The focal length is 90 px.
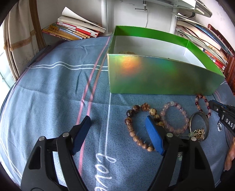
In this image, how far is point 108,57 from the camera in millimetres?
96

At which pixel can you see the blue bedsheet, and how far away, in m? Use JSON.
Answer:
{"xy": [51, 82], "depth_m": 0.167}

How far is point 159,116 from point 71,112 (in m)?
0.133

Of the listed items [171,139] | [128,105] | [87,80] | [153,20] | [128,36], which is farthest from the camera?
[153,20]

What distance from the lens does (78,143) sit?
6.9cm

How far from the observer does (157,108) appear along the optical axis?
0.440 ft

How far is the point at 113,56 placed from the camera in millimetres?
95

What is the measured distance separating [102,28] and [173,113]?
1.300 ft

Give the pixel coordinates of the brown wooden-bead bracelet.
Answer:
(136, 126)

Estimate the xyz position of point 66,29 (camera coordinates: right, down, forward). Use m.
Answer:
(-0.224, -0.281, 0.279)

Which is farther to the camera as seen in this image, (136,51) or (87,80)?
(136,51)

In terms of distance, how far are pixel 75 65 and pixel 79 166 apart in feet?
0.697

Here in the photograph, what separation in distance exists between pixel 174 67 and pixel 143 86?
5.5 centimetres

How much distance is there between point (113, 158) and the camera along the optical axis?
89mm

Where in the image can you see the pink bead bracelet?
(175,117)

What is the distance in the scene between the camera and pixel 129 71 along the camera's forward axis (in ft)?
0.369

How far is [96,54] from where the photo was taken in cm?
23.4

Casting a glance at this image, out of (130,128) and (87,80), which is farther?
(87,80)

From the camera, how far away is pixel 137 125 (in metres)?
0.118

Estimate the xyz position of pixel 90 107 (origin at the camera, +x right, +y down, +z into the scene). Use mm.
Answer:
(-42, 22, 134)
